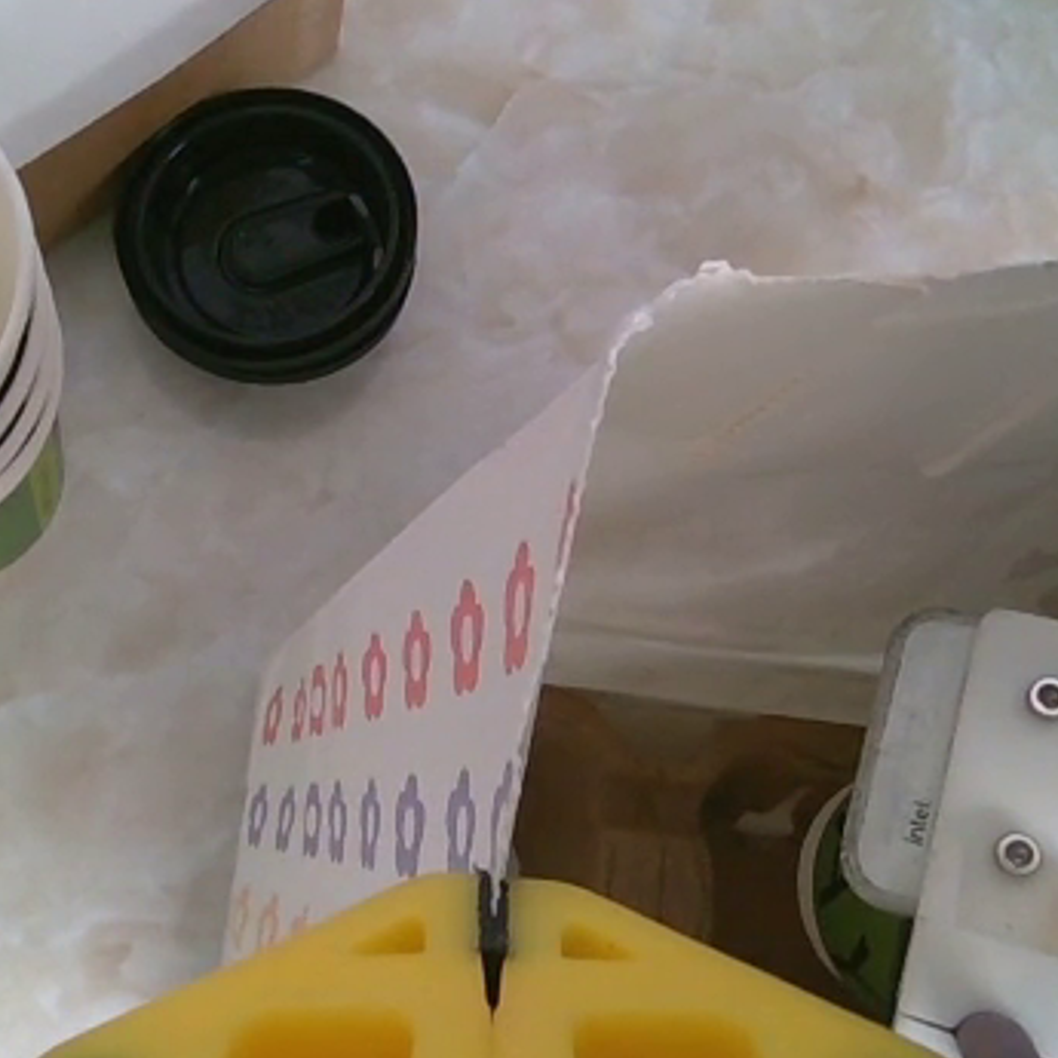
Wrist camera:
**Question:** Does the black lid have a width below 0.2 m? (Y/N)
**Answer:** Y

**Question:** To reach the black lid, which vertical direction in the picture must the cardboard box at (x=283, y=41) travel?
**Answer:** down

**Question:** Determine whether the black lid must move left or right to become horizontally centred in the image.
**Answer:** right

